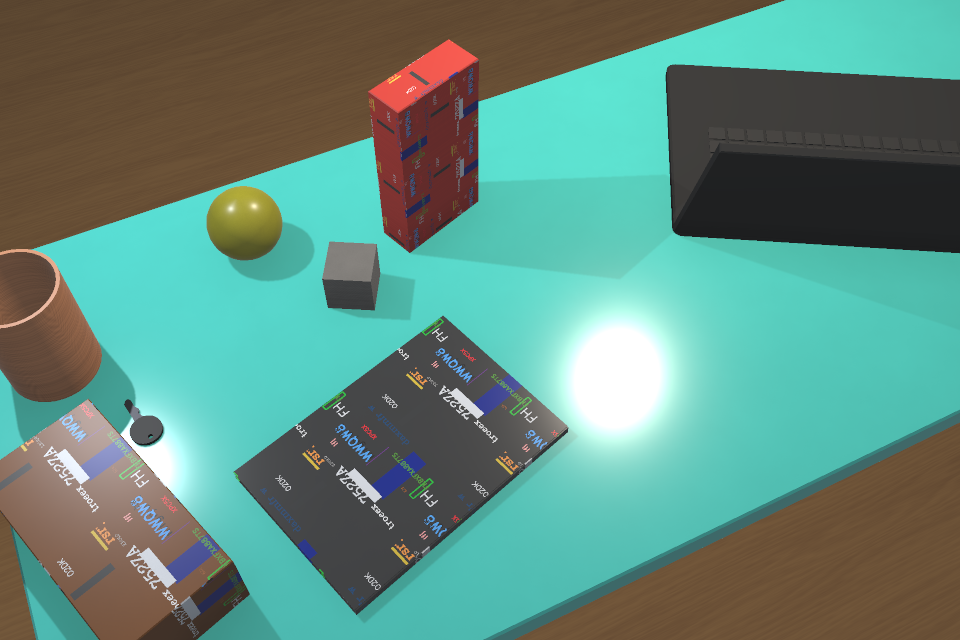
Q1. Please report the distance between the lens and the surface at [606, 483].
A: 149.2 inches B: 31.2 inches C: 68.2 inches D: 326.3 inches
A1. B: 31.2 inches

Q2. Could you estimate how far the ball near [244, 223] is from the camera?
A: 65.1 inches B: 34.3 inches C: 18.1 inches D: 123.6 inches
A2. B: 34.3 inches

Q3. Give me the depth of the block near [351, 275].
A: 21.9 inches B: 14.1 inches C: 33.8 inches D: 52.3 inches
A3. C: 33.8 inches

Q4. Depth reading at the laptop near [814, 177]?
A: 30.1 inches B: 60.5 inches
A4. A: 30.1 inches

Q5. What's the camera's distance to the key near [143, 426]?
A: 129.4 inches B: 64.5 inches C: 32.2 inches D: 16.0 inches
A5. C: 32.2 inches

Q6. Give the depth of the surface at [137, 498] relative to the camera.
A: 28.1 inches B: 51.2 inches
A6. A: 28.1 inches

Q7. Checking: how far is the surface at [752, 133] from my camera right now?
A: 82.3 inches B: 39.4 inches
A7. B: 39.4 inches

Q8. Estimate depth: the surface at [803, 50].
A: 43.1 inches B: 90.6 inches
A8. A: 43.1 inches

